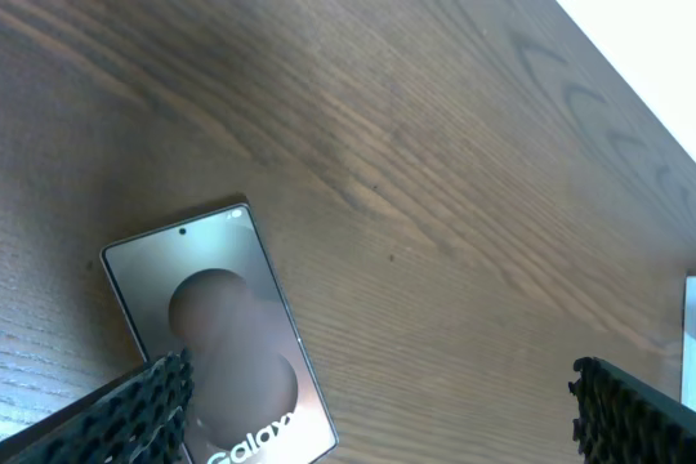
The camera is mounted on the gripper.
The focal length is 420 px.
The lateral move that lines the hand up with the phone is 10.8 cm to the left.
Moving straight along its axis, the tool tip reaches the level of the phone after 12.0 cm.
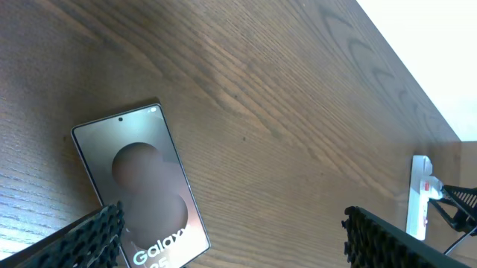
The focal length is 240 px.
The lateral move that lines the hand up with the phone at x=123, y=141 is 10.3 cm to the left.
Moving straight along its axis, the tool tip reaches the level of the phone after 11.8 cm.
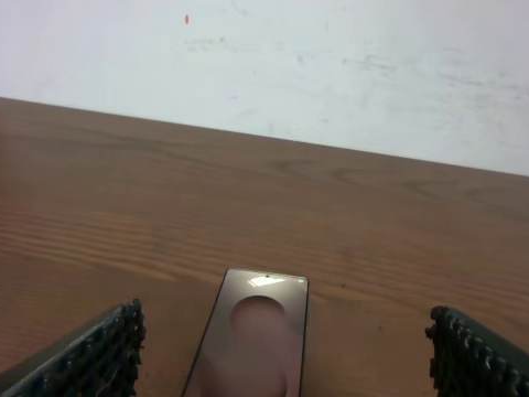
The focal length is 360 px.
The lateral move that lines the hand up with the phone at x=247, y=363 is 3.5 cm to the left.
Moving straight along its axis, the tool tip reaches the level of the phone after 11.0 cm.
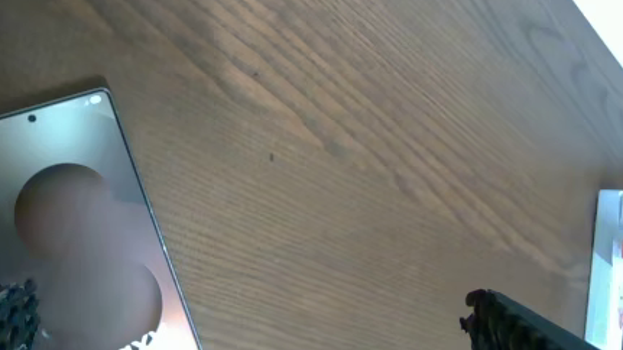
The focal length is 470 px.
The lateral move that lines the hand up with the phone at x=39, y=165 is 10.2 cm to the left.
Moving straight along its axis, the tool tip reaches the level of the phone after 11.8 cm.
